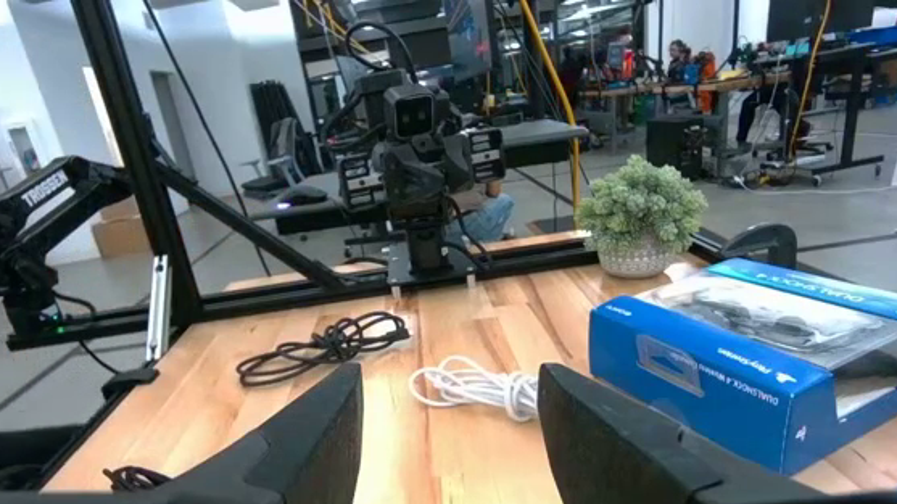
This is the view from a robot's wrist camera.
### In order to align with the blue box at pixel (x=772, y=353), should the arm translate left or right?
right

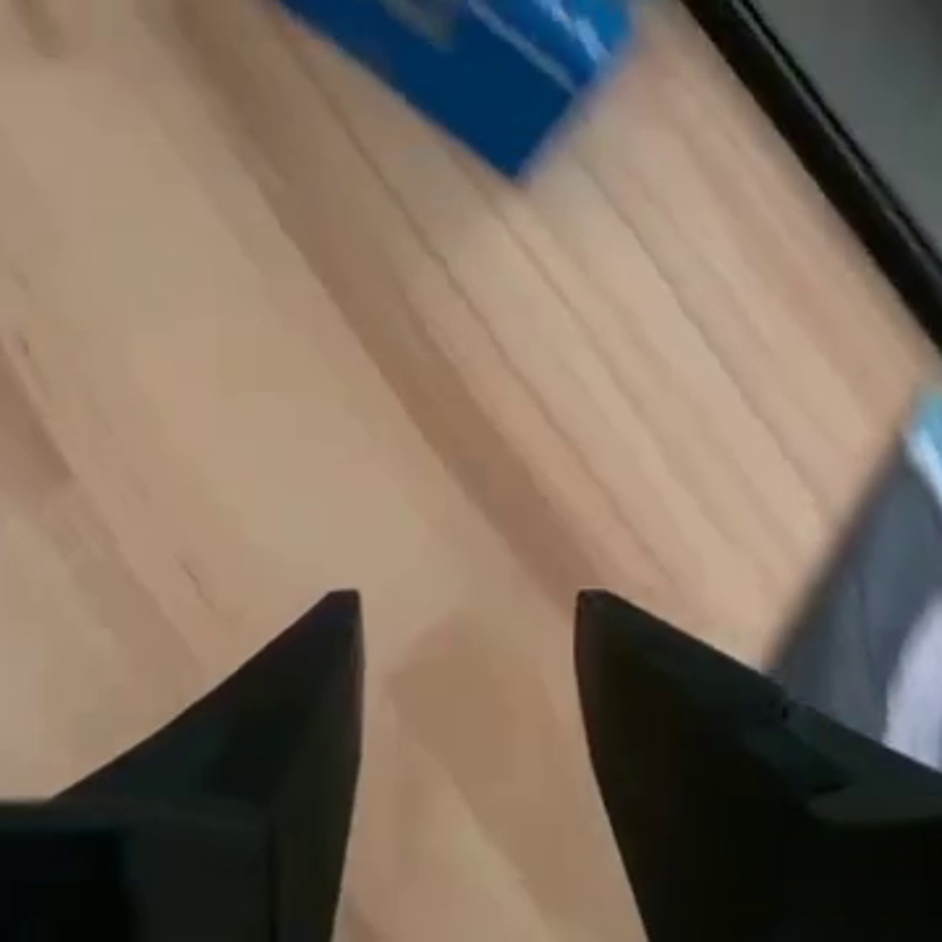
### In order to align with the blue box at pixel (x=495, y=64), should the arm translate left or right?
right

